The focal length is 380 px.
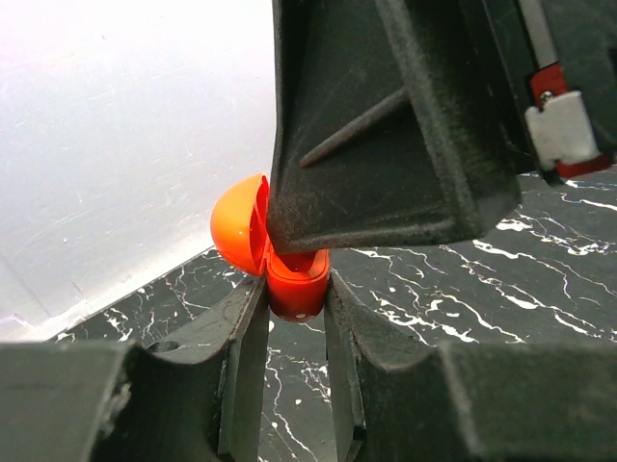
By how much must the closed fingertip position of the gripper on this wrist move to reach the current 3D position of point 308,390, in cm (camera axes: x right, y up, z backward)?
(0.8, -11.8, -17.9)

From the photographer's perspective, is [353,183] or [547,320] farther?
[547,320]

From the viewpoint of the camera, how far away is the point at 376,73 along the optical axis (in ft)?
0.235

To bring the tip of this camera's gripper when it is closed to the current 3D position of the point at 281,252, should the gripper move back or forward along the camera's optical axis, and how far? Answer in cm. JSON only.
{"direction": "back", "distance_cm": 3.0}

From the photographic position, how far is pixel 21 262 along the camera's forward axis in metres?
0.449

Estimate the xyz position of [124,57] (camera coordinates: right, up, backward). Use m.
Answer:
(-0.212, 0.212, -0.448)

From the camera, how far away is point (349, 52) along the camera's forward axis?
7.6 centimetres

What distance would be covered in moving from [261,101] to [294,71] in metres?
0.517

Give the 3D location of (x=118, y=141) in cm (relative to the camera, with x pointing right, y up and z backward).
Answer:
(-23.1, 11.7, -47.2)

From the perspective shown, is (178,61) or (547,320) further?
(178,61)

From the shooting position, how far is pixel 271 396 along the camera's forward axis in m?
0.330

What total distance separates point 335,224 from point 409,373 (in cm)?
5.8

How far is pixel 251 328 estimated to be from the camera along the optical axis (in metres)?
0.095

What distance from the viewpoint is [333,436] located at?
29.0 cm

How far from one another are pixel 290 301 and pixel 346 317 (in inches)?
1.14

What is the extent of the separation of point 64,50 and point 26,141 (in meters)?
0.110

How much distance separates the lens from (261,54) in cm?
54.9

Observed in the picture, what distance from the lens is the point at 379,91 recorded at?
72 millimetres

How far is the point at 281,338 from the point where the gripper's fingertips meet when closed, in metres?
0.251

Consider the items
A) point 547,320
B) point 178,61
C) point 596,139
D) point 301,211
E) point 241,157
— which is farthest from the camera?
point 241,157

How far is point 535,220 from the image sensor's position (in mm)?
446

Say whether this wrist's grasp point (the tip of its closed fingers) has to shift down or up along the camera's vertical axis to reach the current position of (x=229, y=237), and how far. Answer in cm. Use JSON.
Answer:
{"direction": "up", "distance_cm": 1.8}

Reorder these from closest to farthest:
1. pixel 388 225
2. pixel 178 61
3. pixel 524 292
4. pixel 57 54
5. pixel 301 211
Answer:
pixel 388 225 < pixel 301 211 < pixel 524 292 < pixel 57 54 < pixel 178 61

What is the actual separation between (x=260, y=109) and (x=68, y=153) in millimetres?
270

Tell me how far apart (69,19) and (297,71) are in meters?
0.450

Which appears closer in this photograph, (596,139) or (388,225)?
(596,139)

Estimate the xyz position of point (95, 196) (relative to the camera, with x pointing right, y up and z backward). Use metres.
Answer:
(-0.261, 0.047, -0.476)
